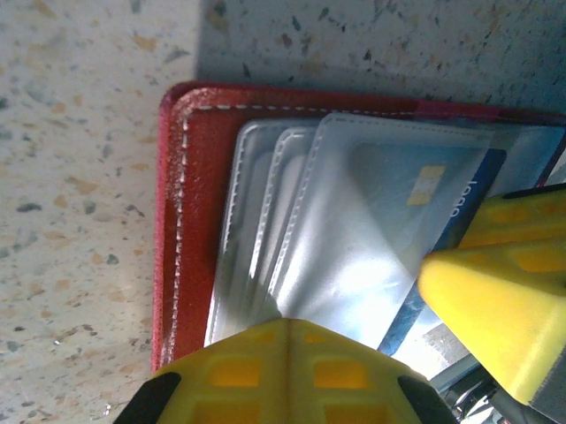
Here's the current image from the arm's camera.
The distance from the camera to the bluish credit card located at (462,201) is 10.5 centimetres.
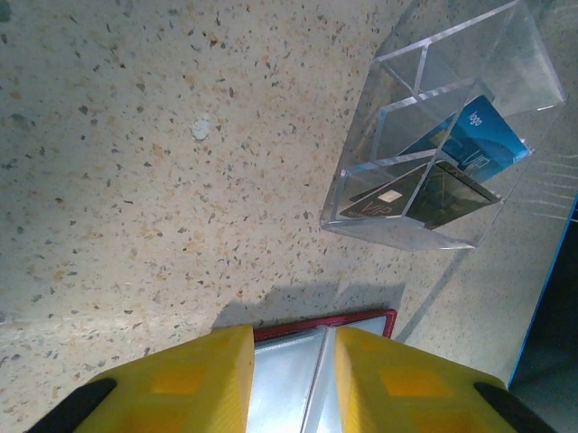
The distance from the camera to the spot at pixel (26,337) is 11.7 centimetres.
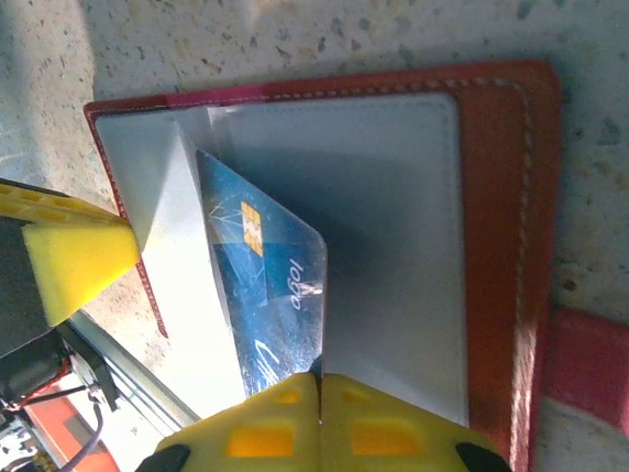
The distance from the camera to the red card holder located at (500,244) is 7.3 centimetres.
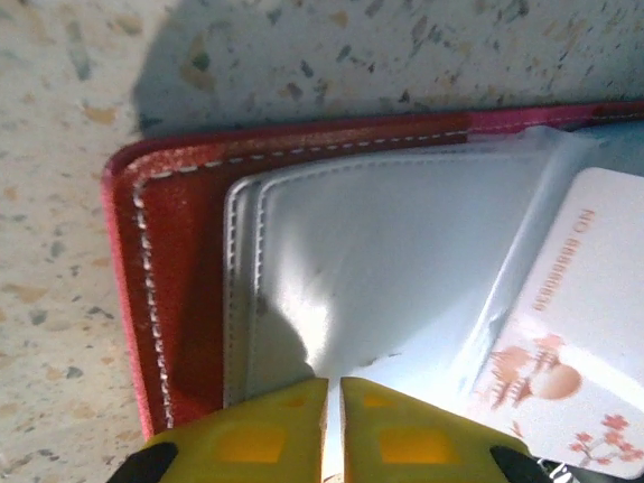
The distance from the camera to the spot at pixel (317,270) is 7.2 centimetres.
